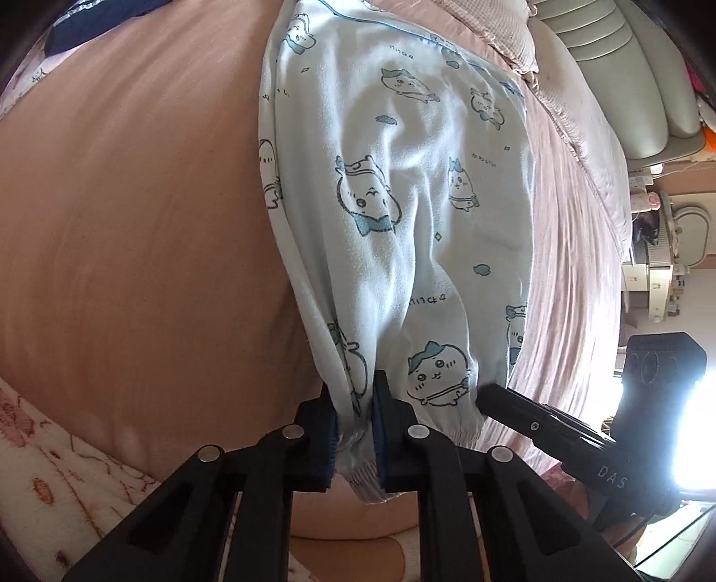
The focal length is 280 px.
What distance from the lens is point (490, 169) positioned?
0.185 metres

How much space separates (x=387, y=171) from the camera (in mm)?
133

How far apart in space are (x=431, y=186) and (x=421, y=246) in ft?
0.139

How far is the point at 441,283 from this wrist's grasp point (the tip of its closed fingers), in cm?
7.0

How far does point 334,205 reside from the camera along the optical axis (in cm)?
10.4

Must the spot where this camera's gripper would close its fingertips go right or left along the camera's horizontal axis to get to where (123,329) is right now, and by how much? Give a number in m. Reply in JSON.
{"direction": "left", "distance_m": 0.106}

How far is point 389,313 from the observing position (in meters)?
0.122

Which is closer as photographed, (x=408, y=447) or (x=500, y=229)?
(x=408, y=447)

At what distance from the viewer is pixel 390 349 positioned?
12.8 cm

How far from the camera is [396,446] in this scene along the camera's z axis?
7.5cm

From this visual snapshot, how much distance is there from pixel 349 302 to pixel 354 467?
0.071 metres

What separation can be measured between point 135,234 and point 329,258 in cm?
9.4

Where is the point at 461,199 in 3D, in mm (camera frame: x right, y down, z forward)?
(75, -73, 172)

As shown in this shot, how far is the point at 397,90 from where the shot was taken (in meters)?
0.141

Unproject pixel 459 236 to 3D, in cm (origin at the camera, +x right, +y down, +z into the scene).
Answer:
(7.1, -4.6, 17.1)

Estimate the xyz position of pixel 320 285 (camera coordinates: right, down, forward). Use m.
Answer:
(-0.013, -0.007, 0.107)

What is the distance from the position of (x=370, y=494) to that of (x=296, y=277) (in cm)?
10.3

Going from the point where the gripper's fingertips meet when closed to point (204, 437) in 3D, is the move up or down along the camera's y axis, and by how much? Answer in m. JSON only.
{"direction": "down", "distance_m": 0.032}

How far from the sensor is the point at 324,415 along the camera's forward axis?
89 mm

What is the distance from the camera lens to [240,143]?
0.378 feet

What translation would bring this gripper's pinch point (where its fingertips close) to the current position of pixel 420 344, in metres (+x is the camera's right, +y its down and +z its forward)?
(0.034, -0.015, 0.006)

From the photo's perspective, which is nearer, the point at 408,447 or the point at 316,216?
the point at 408,447

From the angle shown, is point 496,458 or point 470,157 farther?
point 470,157

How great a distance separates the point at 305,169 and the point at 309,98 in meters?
0.043

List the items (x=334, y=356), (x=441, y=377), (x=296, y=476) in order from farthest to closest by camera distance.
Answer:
(x=441, y=377)
(x=334, y=356)
(x=296, y=476)

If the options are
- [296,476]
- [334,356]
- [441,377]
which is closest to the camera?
[296,476]

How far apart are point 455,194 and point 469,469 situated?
16.7cm
